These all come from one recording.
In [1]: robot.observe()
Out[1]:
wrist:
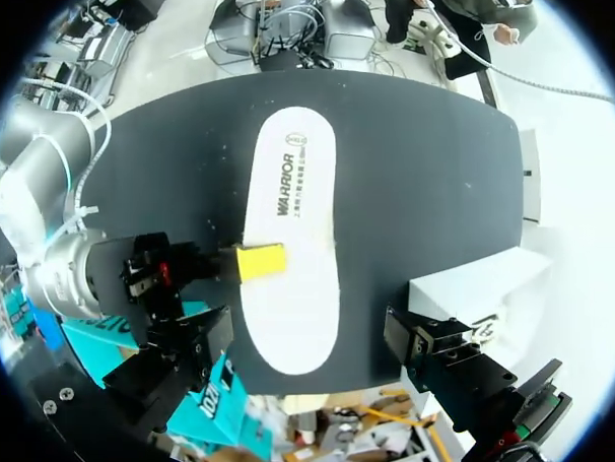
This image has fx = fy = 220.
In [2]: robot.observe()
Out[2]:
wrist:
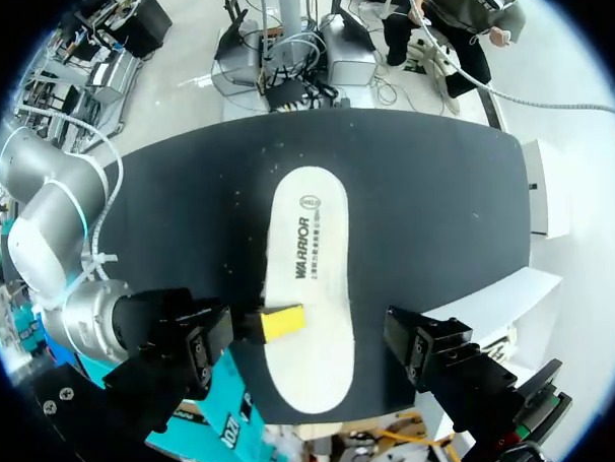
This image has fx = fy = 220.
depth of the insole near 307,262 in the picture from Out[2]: 17.8 centimeters.
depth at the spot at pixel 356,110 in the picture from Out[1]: 31.1 centimeters.
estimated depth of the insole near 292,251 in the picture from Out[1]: 17.0 centimeters.
